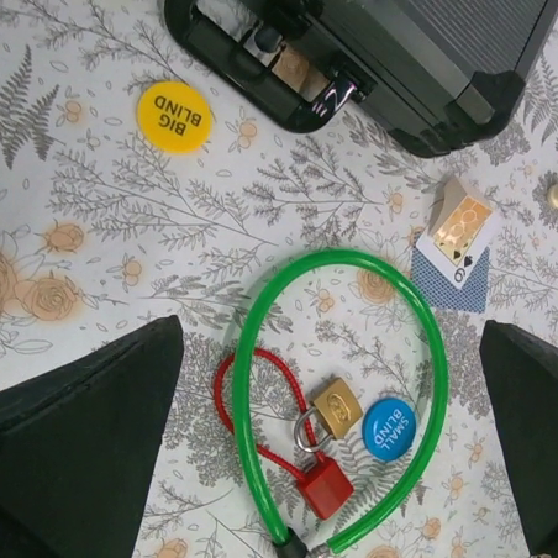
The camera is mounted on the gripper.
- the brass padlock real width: 0.03 m.
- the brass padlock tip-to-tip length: 0.06 m.
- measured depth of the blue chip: 0.43 m.
